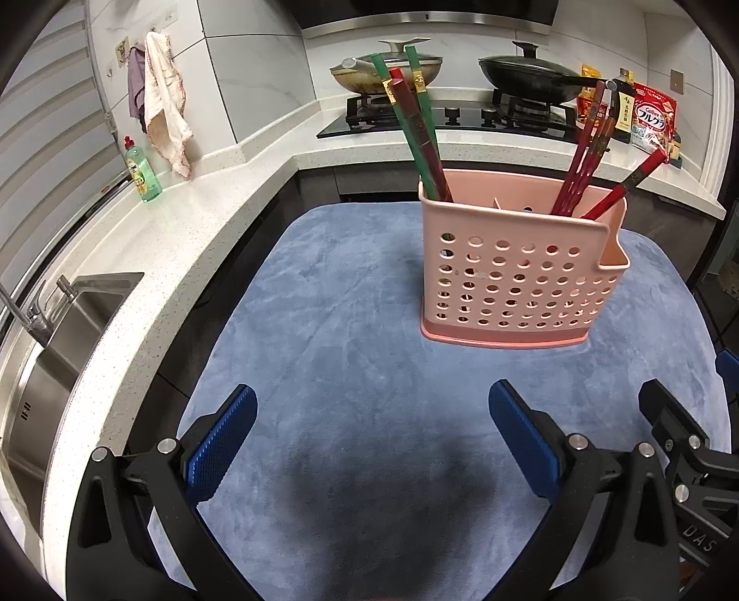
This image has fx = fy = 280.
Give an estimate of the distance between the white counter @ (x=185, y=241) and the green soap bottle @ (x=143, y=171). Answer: 50.5 cm
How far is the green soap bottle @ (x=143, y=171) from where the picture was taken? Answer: 56.8 cm
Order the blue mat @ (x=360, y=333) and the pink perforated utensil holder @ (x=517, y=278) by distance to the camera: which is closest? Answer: the pink perforated utensil holder
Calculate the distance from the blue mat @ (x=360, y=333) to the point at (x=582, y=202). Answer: 24.8 cm
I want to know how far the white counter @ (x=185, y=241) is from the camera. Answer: 37.3 cm
